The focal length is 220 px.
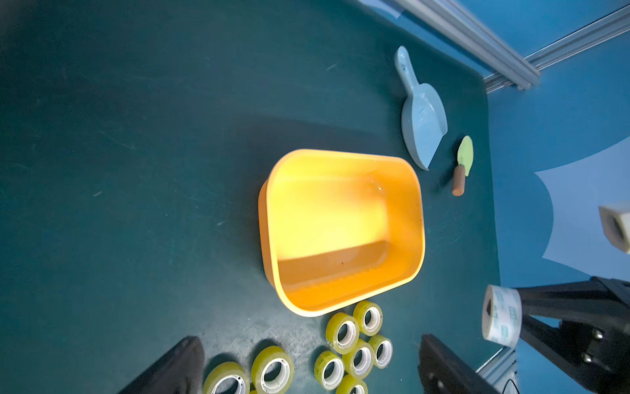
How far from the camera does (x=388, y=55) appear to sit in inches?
16.08

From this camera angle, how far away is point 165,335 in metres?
0.216

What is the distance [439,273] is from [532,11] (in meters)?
0.529

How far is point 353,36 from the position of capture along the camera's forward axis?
1.196ft

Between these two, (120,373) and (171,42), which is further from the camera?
(171,42)

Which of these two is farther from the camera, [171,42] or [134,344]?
[171,42]

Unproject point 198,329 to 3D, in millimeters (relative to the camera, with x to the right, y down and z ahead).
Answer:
(-119, 119, 231)

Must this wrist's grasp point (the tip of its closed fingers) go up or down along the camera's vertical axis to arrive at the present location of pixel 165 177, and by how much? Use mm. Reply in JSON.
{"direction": "up", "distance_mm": 80}

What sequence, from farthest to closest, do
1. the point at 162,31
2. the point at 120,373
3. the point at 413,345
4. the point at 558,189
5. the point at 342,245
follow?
the point at 558,189 > the point at 413,345 > the point at 342,245 > the point at 162,31 > the point at 120,373

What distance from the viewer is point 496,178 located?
634 mm

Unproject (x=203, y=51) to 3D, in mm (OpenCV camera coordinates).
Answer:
(-121, -164, 246)

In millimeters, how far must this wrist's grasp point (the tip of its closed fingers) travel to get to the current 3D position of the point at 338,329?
238

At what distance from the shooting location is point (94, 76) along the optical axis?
19.9 centimetres

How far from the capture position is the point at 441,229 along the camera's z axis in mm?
473

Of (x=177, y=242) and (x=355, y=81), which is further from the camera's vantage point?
(x=355, y=81)

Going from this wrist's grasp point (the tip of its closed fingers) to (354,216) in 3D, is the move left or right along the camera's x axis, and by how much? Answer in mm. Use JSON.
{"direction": "right", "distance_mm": 66}

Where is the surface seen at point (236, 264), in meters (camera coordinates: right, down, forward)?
(-0.086, 0.060, 0.254)

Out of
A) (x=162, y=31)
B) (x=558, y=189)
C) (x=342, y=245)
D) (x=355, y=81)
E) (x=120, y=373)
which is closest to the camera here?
(x=120, y=373)

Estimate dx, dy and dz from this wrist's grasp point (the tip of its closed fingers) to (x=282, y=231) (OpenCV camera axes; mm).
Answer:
(-38, -23, 185)

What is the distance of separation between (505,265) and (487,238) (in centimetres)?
11.4

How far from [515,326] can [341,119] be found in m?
0.300

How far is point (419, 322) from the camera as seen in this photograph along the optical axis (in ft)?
1.380

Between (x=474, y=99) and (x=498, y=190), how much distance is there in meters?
0.250

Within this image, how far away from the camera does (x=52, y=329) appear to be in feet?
0.583

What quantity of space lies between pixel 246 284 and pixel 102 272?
0.130m

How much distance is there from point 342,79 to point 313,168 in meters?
0.167

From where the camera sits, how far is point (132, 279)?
0.205 meters
